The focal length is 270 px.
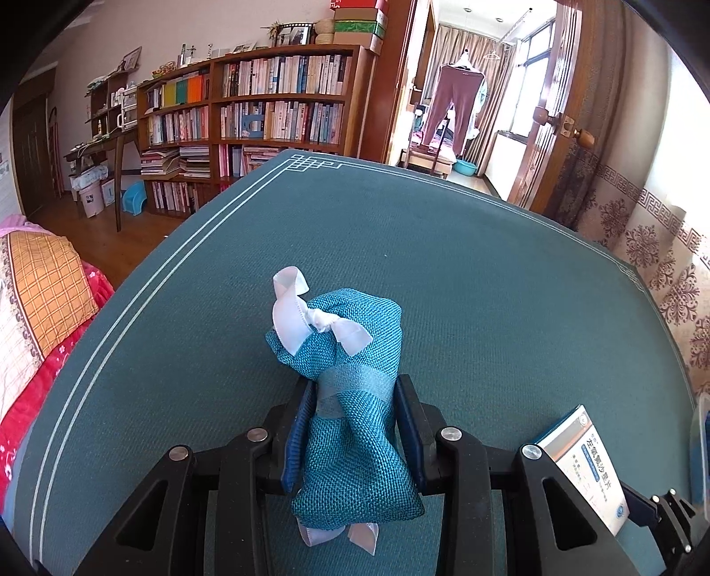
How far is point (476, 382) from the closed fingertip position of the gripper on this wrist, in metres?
0.080

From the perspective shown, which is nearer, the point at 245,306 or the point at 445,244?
the point at 245,306

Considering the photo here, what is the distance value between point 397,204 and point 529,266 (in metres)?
0.168

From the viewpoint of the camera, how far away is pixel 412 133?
8.243 feet

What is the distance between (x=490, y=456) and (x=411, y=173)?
416 mm

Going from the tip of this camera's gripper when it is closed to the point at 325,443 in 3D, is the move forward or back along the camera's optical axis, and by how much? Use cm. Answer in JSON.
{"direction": "back", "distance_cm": 4.6}

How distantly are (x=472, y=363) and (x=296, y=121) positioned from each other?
1362 mm

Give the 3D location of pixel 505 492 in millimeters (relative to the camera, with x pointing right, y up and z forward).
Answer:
(46, -56, 62)

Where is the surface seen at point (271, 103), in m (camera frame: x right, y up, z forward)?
(-0.422, 1.031, 1.010)

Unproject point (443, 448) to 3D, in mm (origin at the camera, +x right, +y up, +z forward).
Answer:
(26, -42, 73)

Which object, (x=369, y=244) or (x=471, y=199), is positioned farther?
(x=471, y=199)

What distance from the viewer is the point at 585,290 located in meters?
0.255

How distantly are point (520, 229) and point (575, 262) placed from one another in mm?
101

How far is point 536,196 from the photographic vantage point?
542 mm

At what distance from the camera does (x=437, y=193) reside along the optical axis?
0.347m

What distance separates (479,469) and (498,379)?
116mm

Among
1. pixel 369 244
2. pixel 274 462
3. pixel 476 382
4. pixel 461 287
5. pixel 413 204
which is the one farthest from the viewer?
pixel 413 204

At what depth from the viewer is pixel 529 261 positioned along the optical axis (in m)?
0.269

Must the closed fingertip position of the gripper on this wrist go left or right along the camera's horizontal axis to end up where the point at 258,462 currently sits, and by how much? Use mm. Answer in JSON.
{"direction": "left", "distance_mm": 29}

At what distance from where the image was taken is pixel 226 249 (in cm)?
21.0

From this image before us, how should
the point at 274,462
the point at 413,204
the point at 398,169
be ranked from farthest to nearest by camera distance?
the point at 398,169 → the point at 413,204 → the point at 274,462

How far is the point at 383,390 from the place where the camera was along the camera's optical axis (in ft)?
0.327

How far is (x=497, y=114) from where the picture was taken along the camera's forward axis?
9.525 feet

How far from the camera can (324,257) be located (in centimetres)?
21.7

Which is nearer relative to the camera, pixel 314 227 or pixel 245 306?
pixel 245 306

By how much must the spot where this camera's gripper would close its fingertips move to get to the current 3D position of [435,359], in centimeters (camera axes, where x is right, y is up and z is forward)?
(4.9, 0.5, 3.4)

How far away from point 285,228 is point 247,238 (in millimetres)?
37
